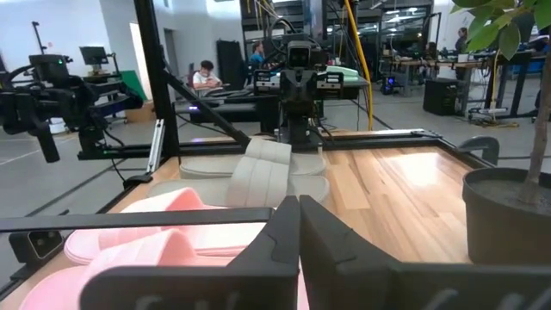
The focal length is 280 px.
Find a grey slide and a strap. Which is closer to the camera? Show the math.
Grey slide: pixel (205, 167), depth ≈ 48.6 cm
Strap: pixel (256, 189), depth ≈ 34.9 cm
Comparison: 34.9 < 48.6
Closer: strap
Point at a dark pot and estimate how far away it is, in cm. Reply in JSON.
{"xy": [508, 229], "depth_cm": 27.2}
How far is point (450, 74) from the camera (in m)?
4.853
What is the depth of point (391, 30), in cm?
515.4
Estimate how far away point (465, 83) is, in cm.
429.7
